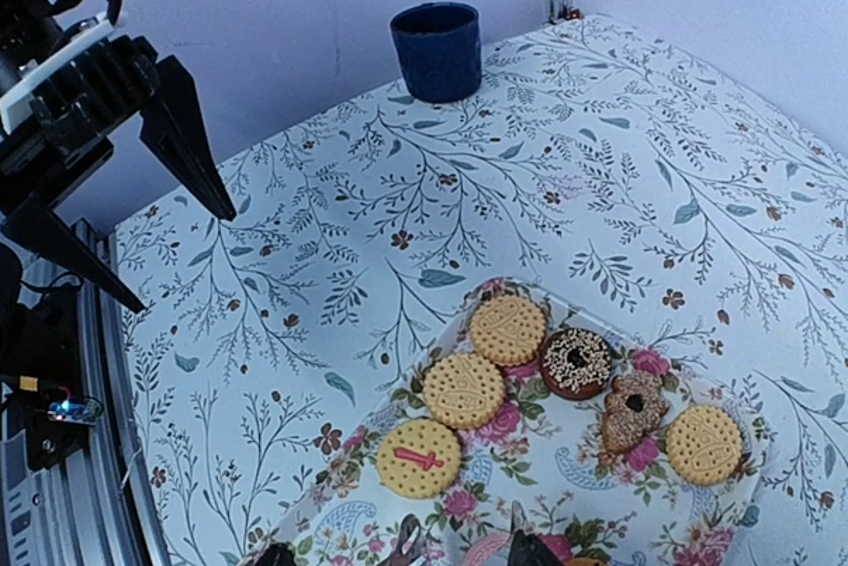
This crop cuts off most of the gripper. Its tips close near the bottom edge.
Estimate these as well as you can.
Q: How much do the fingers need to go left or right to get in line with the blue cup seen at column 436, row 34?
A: Right: 35 mm.
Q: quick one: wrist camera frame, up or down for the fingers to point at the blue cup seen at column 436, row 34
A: Up.
